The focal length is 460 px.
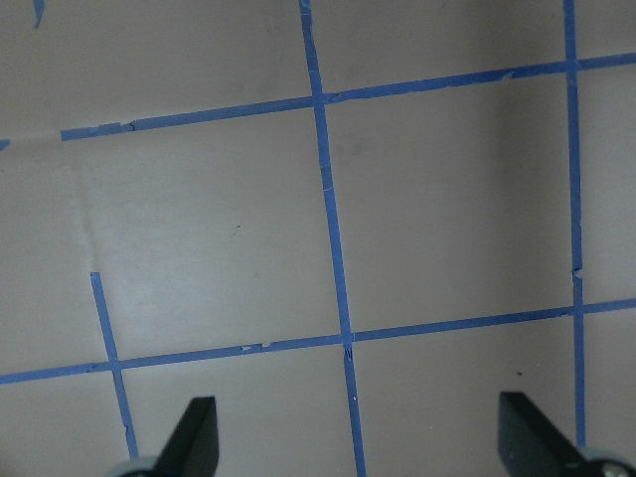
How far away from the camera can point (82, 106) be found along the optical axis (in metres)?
0.439

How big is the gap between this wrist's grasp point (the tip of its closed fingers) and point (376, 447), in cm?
38.7

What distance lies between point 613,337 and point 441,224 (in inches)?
8.60

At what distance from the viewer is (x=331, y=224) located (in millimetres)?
458

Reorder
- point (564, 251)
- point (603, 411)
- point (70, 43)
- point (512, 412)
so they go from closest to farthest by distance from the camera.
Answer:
point (512, 412)
point (70, 43)
point (564, 251)
point (603, 411)

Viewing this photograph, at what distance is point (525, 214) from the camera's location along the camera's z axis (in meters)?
0.454

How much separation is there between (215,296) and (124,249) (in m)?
0.102

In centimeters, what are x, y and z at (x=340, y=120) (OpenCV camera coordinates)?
(1.9, -11.2, 43.9)

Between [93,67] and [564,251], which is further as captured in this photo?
[564,251]

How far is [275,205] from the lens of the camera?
1.493 feet

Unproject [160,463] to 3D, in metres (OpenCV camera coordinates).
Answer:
(-0.038, 0.054, 0.110)

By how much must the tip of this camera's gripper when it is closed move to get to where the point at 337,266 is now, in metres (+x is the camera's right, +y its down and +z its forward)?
(0.006, -0.029, 0.306)

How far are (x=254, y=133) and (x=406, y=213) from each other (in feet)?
0.546

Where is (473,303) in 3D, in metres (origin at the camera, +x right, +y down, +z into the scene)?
(0.157, 0.066, 0.472)

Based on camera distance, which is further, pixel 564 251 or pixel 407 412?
pixel 407 412

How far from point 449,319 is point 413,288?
50mm

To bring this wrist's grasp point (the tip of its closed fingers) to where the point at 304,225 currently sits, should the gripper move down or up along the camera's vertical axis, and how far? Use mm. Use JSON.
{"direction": "up", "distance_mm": 71}

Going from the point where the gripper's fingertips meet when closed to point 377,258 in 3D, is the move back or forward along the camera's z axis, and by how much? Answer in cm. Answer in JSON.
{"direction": "forward", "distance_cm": 30.4}

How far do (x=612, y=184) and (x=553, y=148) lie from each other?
2.76 inches

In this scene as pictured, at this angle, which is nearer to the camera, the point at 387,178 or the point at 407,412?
the point at 387,178

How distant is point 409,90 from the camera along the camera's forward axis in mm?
433

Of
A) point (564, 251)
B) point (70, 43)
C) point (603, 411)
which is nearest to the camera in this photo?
point (70, 43)

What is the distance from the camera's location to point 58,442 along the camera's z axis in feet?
1.662

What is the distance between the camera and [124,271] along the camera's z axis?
0.469 metres

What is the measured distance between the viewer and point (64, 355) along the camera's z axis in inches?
19.17

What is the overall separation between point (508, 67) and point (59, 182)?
0.444 m

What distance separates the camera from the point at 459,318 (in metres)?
0.475
